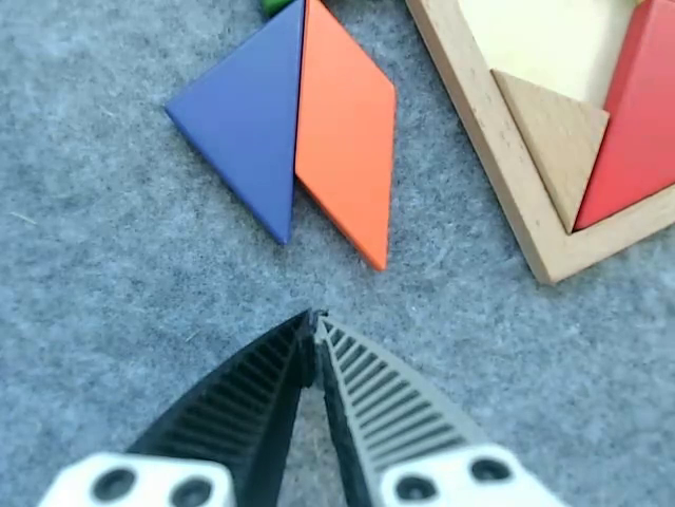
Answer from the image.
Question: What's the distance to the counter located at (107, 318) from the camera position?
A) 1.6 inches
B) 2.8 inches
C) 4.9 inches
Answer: C

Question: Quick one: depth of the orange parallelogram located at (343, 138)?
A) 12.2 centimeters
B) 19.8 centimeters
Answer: A

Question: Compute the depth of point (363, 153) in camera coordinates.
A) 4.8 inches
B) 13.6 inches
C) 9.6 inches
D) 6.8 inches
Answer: A

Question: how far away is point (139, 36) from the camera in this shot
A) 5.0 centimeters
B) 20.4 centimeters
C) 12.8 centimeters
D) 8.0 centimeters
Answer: C

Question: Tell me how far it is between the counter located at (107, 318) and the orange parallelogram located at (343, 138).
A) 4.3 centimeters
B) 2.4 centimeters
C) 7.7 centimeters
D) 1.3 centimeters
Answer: C

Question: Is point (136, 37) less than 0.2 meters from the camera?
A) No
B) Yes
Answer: B

